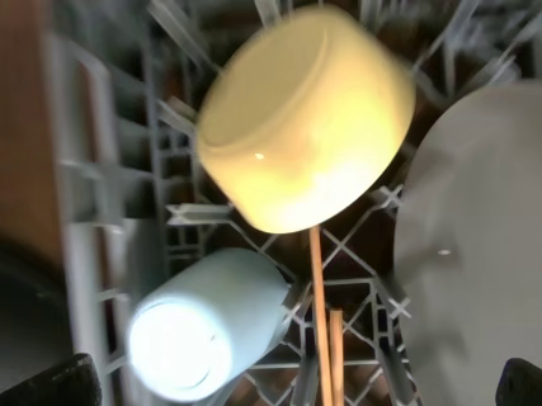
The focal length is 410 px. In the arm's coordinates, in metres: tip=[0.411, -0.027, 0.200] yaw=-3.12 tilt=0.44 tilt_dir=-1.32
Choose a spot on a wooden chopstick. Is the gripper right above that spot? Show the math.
Wooden chopstick: at (319, 308)
Going straight down, the gripper lands at: (322, 282)
Gap right in the image: about -0.001 m
Gap up in the image: about -0.017 m
Image right, in the arm's axes = (cos(yaw), sin(yaw)) = (cos(-3.12), sin(-3.12)) = (-1.000, -0.022)
Image up, in the arm's axes = (-sin(yaw), cos(yaw)) = (0.022, -1.000)
Move = gap right * image right + gap up * image up = -0.001 * (-1.000, -0.022) + (-0.017) * (0.022, -1.000) = (0.001, 0.017) m
Target = tip + move = (0.411, -0.027) + (0.001, 0.017) = (0.412, -0.010) m
Distance to move = sqrt(0.001^2 + 0.017^2) = 0.017 m
Lined up (within 0.02 m)? 0.017 < 0.02, so yes
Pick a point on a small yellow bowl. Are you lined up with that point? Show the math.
Small yellow bowl: at (309, 107)
Going straight down, the gripper lands at: (322, 282)
Gap right in the image: about -0.002 m
Gap up in the image: about 0.087 m
Image right, in the arm's axes = (cos(yaw), sin(yaw)) = (cos(-3.12), sin(-3.12)) = (-1.000, -0.022)
Image up, in the arm's axes = (-sin(yaw), cos(yaw)) = (0.022, -1.000)
Move = gap right * image right + gap up * image up = -0.002 * (-1.000, -0.022) + 0.087 * (0.022, -1.000) = (0.004, -0.087) m
Target = tip + move = (0.411, -0.027) + (0.004, -0.087) = (0.415, -0.114) m
Distance to move = sqrt(0.004^2 + (-0.087)^2) = 0.087 m
Lined up (within 0.02 m)? 0.087 >= 0.02, so no
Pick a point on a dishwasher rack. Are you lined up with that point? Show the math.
Dishwasher rack: at (136, 51)
Going straight down, the gripper lands at: (322, 282)
Gap right in the image: about -0.130 m
Gap up in the image: about 0.158 m
Image right, in the arm's axes = (cos(yaw), sin(yaw)) = (cos(-3.12), sin(-3.12)) = (-1.000, -0.022)
Image up, in the arm's axes = (-sin(yaw), cos(yaw)) = (0.022, -1.000)
Move = gap right * image right + gap up * image up = -0.130 * (-1.000, -0.022) + 0.158 * (0.022, -1.000) = (0.133, -0.155) m
Target = tip + move = (0.411, -0.027) + (0.133, -0.155) = (0.544, -0.182) m
Distance to move = sqrt(0.133^2 + (-0.155)^2) = 0.204 m
Lined up (within 0.02 m)? 0.204 >= 0.02, so no
